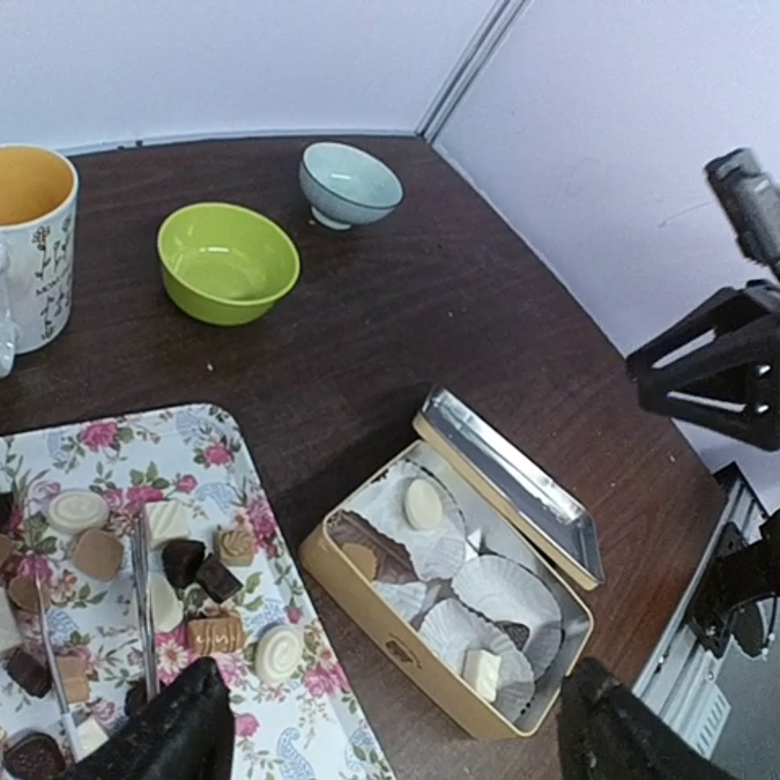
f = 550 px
Would turning the camera right reduce the error in centring the mug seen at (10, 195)?
no
In a left-right flipped copy of this image, is the gripper to the left or right of the mug?
left
From the camera's own point of view, is the green bowl seen at (231, 264) toward its left or right?
left
